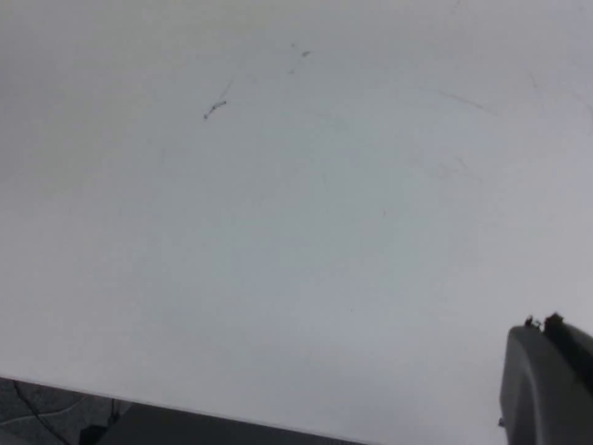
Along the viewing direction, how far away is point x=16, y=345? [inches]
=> 14in
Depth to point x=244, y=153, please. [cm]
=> 33cm
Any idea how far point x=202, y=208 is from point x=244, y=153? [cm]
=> 4cm
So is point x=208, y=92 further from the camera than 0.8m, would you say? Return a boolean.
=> false
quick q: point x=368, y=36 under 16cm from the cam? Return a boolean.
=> false
